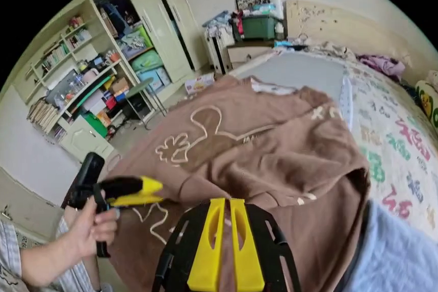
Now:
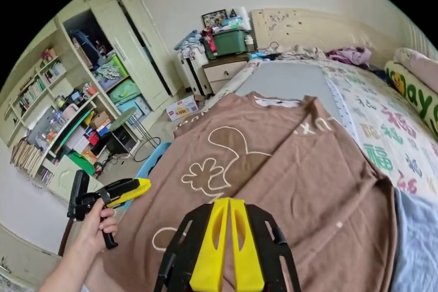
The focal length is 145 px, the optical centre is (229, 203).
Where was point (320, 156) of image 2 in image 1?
[287, 147]
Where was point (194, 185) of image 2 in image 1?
[162, 156]
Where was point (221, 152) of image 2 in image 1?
[193, 129]
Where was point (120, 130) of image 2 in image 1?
[136, 97]
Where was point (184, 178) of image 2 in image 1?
[158, 149]
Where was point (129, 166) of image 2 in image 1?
[139, 133]
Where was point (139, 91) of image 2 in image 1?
[162, 62]
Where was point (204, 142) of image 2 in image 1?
[185, 119]
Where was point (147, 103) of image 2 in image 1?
[168, 74]
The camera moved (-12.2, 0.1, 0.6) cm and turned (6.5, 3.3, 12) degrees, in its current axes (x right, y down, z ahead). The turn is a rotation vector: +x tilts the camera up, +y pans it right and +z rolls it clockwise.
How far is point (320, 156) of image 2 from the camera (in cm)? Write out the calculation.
Match in image 1: (287, 147)
Lens distortion: too large to triangulate
Estimated depth ≈ 27.2 cm
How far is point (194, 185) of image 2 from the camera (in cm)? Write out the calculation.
Match in image 1: (162, 156)
Lens distortion: too large to triangulate
Estimated depth ≈ 31.9 cm
